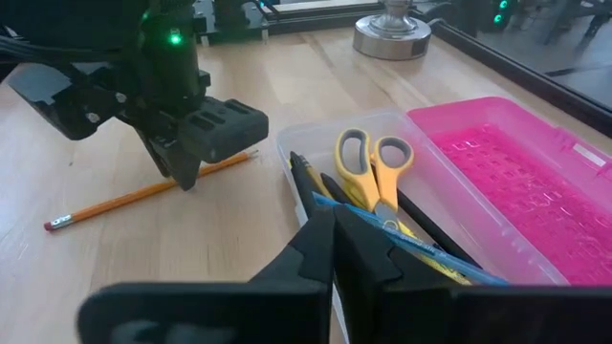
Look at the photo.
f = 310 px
Teleop check — nudging the hand 5 in forward, would it still be short of the blue pen?
=> Nope
So is the blue pen left of the fingers, or right of them?
=> Right
In the eye-in-hand camera, how far vertically is the blue pen from the gripper's approach line, in inches? Roughly is fine.
=> 3 in down
Left or right: which way must the jaws travel to line up with the yellow-handled scissors seen at column 373, row 190?
=> Right
